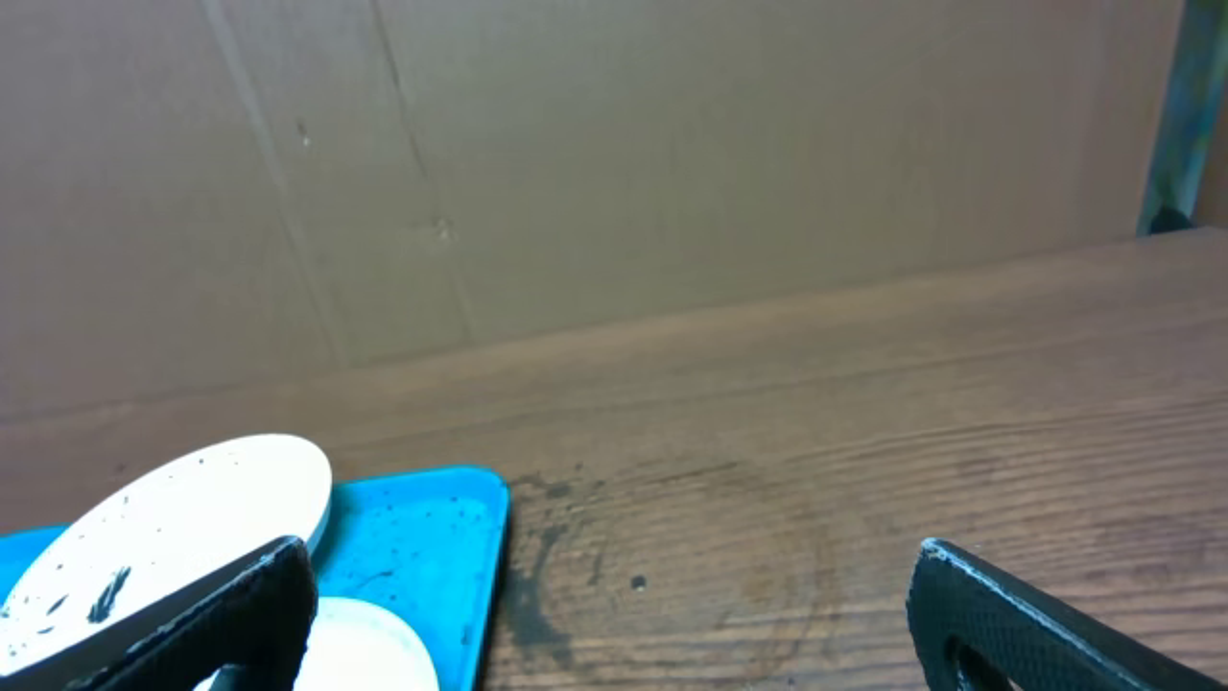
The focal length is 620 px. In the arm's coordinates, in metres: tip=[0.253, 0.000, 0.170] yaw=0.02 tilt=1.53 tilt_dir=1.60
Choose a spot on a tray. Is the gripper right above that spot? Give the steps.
Tray: pixel (425, 548)
Where the gripper would land: below the picture
Gap right in the picture ~ -0.148 m
Gap up in the picture ~ 0.208 m
Picture right, in the arm's axes = (cos(yaw), sin(yaw)) = (cos(0.02), sin(0.02)) = (1.000, 0.020)
Picture up, in the arm's axes = (-sin(yaw), cos(yaw)) = (-0.020, 1.000)
Move = gap right * picture right + gap up * picture up = -0.148 * (1.000, 0.020) + 0.208 * (-0.020, 1.000) = (-0.152, 0.205) m
New position = tip + move = (0.253, 0.000) + (-0.152, 0.205) = (0.101, 0.205) m
Distance to move = sqrt((-0.152)**2 + 0.205**2) = 0.255 m
Lined up (within 0.02 m)? 0.255 >= 0.02, so no
